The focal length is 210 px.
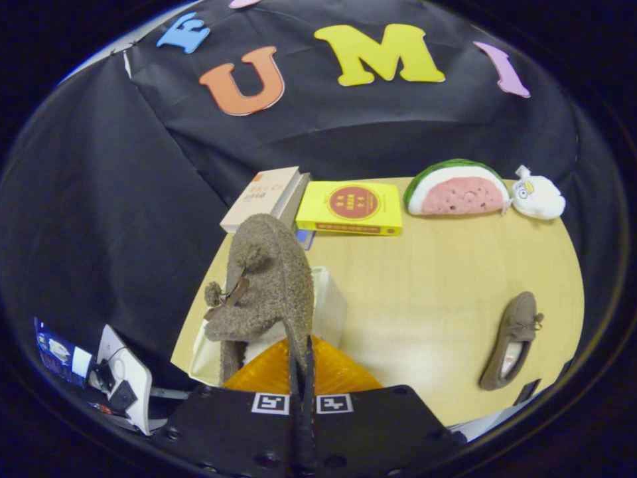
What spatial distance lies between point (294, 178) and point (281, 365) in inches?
24.40

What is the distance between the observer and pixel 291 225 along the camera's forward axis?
1.794ft

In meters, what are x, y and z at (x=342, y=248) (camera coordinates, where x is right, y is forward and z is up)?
(0.060, 0.542, -0.028)

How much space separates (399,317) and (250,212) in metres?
0.468

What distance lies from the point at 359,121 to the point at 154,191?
90.6 centimetres

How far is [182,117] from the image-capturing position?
654mm

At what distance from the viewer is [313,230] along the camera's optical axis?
0.553 metres

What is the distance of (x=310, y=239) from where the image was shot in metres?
0.577

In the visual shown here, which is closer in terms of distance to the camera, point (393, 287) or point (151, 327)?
point (393, 287)

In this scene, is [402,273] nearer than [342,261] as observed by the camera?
Yes

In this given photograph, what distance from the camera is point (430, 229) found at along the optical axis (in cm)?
50.2

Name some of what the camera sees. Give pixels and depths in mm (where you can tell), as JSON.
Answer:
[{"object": "watermelon-slice plush", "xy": [456, 189], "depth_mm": 430}, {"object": "matching grey-brown slipper", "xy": [513, 342]}, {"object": "translucent orange ribbed lid", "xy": [337, 374], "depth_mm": 88}, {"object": "pale wooden tabletop", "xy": [437, 285], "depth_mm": 400}, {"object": "black cloth wall", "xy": [99, 219]}, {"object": "white plastic storage box", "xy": [329, 312], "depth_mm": 313}]

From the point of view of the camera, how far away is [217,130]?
0.716m

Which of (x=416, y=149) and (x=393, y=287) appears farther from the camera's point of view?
(x=416, y=149)

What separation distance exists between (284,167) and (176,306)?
920 millimetres

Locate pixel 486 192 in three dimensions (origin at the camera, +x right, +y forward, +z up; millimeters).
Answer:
(429, 405, 139)

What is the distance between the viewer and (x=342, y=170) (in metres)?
0.814

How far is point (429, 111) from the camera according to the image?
0.520 meters
